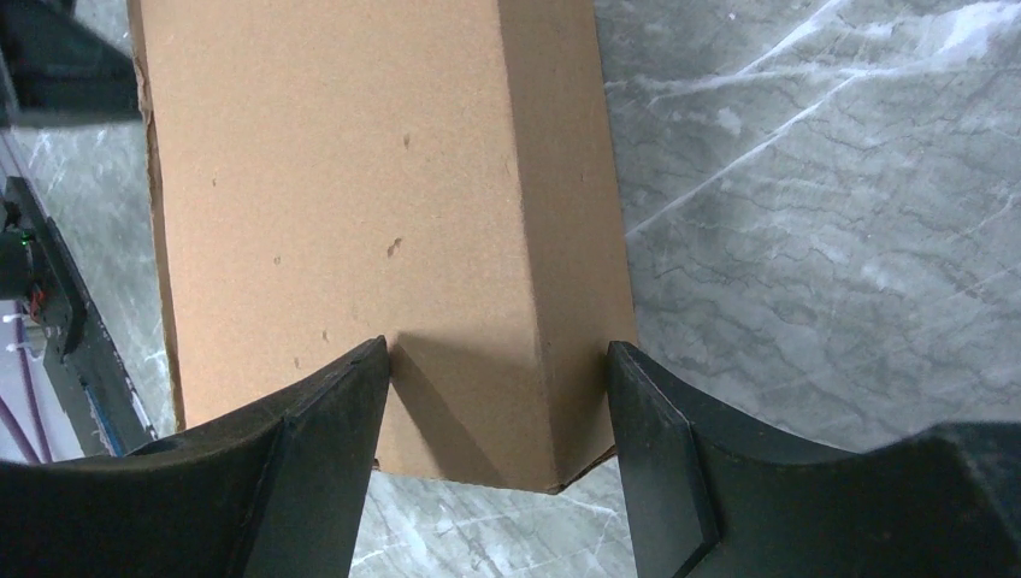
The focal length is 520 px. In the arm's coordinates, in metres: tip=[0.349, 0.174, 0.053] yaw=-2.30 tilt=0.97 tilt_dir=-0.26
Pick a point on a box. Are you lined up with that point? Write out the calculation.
Box: at (384, 180)
Where the gripper would land, going straight down: (499, 352)
Gap right in the picture ≈ -0.027 m
Gap up in the picture ≈ 0.048 m
Picture right, in the arm's axes = (cos(yaw), sin(yaw)) = (cos(-2.30), sin(-2.30)) = (-0.666, -0.746)
Picture up, in the arm's axes = (-sin(yaw), cos(yaw)) = (0.746, -0.666)
Move = gap right × picture right + gap up × picture up = -0.027 × (-0.666, -0.746) + 0.048 × (0.746, -0.666) = (0.054, -0.012) m
Target = tip + move = (0.349, 0.174) + (0.054, -0.012) = (0.403, 0.162) m
Distance to move = √(0.054² + (-0.012)²) = 0.055 m
Lined up (within 0.02 m)? 0.055 ≥ 0.02, so no
